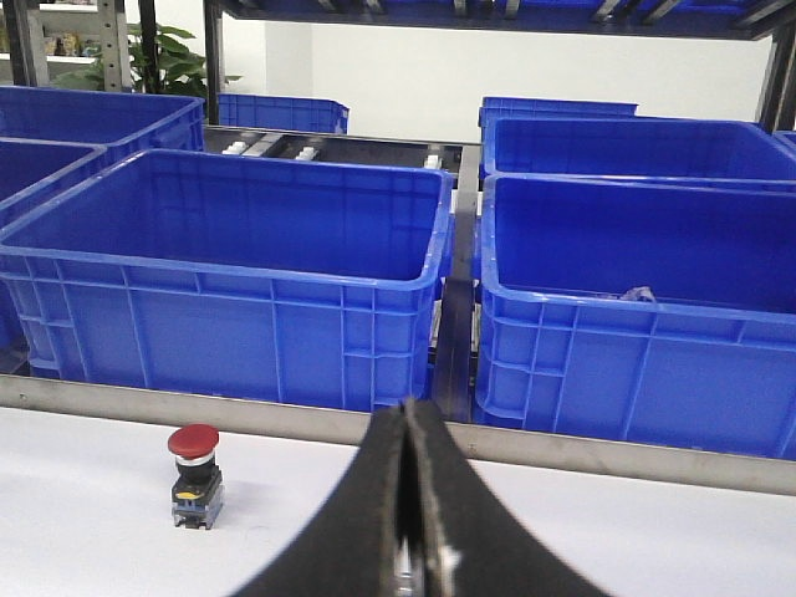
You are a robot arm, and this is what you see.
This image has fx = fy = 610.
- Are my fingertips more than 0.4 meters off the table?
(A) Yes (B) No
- B
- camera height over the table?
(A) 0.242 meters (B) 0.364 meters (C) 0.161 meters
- B
